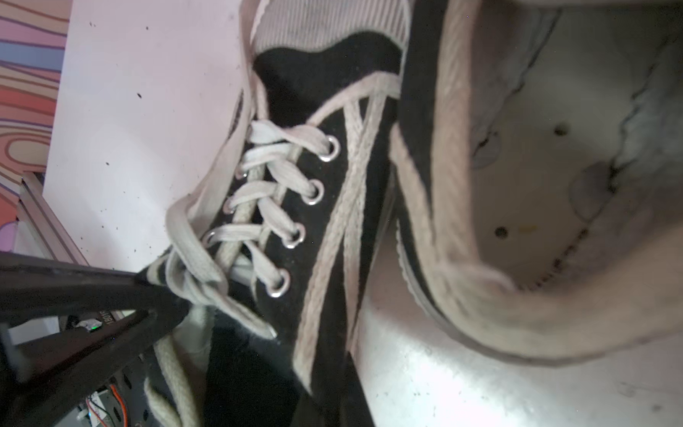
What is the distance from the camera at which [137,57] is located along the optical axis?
0.235m

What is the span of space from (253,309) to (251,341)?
0.018 m

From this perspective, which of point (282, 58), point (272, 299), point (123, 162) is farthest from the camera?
point (123, 162)

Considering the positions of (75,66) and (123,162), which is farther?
(75,66)

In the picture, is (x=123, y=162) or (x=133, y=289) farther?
(x=123, y=162)

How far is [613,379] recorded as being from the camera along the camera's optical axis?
0.318 feet

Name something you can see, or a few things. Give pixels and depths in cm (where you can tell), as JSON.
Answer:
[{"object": "black canvas shoe", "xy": [319, 228], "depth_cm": 8.4}, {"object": "green light", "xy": [95, 327]}]

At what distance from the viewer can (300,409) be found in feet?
0.217

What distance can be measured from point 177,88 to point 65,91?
22.4 centimetres

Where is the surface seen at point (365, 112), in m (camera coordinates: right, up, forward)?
(0.008, 0.032, 0.087)

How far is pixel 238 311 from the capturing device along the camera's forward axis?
0.318ft

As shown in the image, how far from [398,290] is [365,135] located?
0.262 ft

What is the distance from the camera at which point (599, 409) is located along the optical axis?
0.098m

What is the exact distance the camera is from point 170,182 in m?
0.215

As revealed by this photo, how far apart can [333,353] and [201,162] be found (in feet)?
0.591

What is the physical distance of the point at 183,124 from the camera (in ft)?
0.677

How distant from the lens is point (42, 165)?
0.371 m

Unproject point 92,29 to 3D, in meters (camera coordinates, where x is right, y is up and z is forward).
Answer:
(-0.266, 0.184, 0.272)
